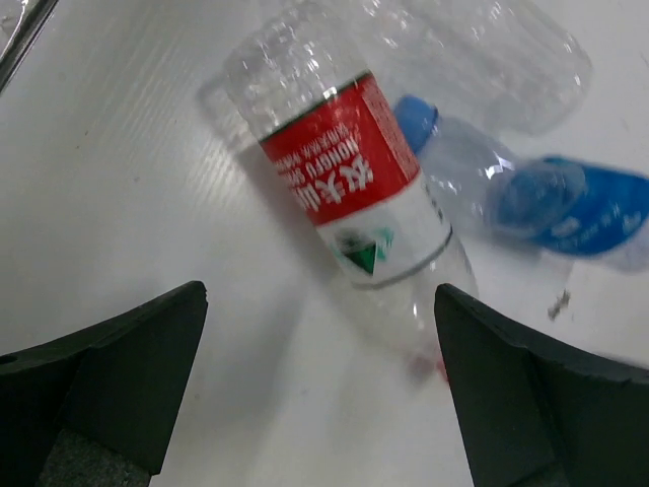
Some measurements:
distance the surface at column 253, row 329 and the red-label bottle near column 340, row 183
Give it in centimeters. 9.9
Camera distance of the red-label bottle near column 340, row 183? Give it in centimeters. 17.6
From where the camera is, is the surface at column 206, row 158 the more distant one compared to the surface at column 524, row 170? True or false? false
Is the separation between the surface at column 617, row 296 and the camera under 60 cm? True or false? true
